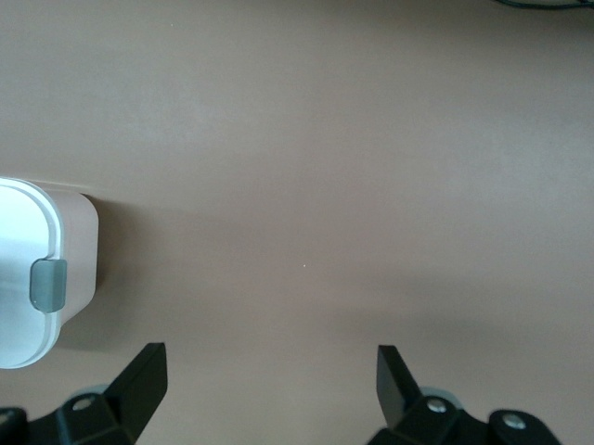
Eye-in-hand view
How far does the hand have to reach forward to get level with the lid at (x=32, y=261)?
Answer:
about 0.26 meters
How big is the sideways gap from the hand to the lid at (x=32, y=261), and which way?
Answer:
left 0.31 meters
